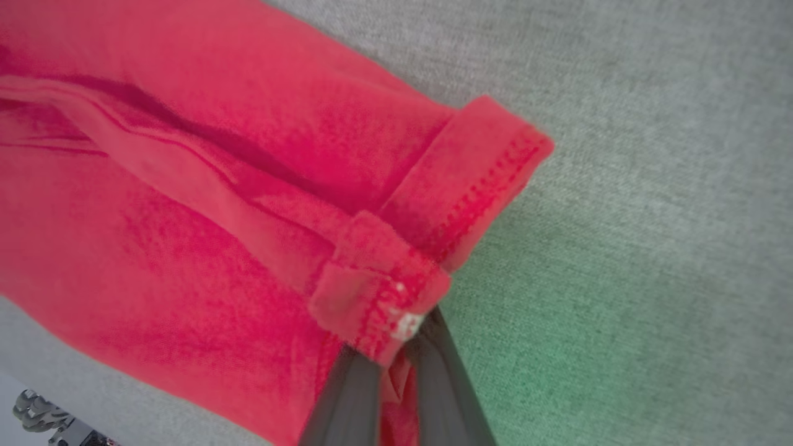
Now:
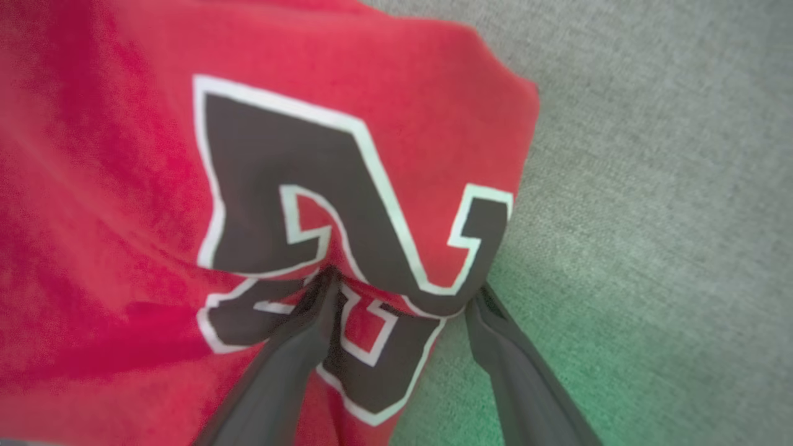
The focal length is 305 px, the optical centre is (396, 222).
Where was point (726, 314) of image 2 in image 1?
[525, 74]
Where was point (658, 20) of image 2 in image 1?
out of view
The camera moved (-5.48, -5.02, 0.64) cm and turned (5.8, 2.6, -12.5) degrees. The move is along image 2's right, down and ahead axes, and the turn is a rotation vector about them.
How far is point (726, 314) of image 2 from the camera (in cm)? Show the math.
Same point in image 1: (525, 74)
Lens distortion: too large to triangulate
Depth ≈ 8.2 cm
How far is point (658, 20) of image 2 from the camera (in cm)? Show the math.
Same point in image 1: out of view, so can't triangulate
Depth ≈ 8.8 cm
